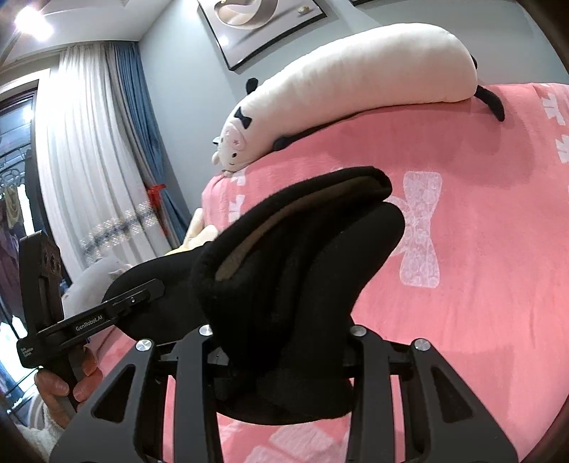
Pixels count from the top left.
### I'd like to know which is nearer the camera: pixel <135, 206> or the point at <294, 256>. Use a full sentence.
Depth-wise, of pixel <135, 206> and the point at <294, 256>, the nearer is the point at <294, 256>.

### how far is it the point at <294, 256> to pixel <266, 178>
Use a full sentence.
As the crow flies, the point at <294, 256> to pixel <266, 178> is 0.634 metres.

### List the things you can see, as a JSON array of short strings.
["black gripper", "dark cloth", "pink bed cover", "long white plush pillow with an animal face", "framed picture", "white curtain", "blue curtain", "window", "hand", "second black gripper device", "grey wall", "ceiling light"]

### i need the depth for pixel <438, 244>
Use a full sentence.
Along the camera's viewing axis, pixel <438, 244> is 0.382 metres out.

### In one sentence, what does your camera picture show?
It shows a dark piece of cloth held up over a pink bed in a bedroom, with a long white animal-faced pillow behind it and curtains off to the left.

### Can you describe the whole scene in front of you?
I'm looking at a bed covered in pink fabric with pale bow and bear shapes, and my black gripper is holding up a piece of dark cloth. A long white plush pillow with an animal face lies along the far side of the bed, below a framed picture on a grey wall. To the left are white and blue curtains by a window, and a hand holding another black gripper device.

